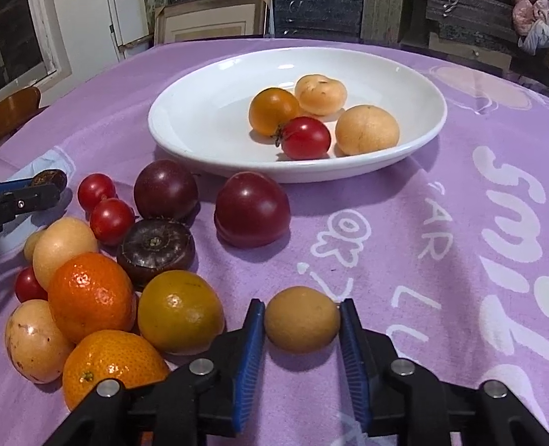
<question>Please compute the straight-line distance between the table at 482,223 and the lil brown fruit at 302,319.</question>
<answer>About 5.6 inches.</answer>
<question>Say whether the table at 482,223 is located less than 10 inches from the camera that shot this.</question>
<answer>Yep.</answer>
<question>Please estimate how far the spot at 158,136 lies from the spot at 455,20.</question>
<answer>About 48.7 inches.</answer>
<question>How far into the scene is the lil brown fruit at 302,319, counting from the camera?</question>
<answer>About 4.3 inches.</answer>
